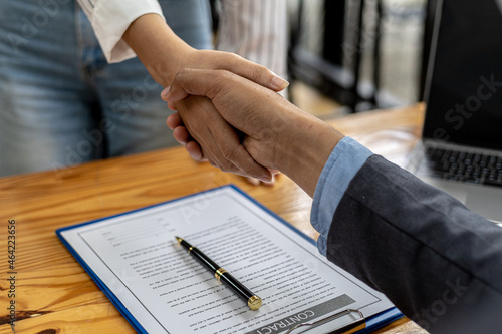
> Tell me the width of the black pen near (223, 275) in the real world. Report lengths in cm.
I'd put it at 1.1 centimetres.
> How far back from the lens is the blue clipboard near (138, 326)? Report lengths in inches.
26.5 inches.
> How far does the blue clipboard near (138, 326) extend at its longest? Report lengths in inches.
close to 12.3 inches
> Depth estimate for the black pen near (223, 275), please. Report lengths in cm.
72.7 centimetres from the camera.
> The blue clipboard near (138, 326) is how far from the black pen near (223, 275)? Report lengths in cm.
About 9.8 centimetres, straight-line.
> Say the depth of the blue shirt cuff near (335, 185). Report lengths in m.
0.657 metres, roughly.
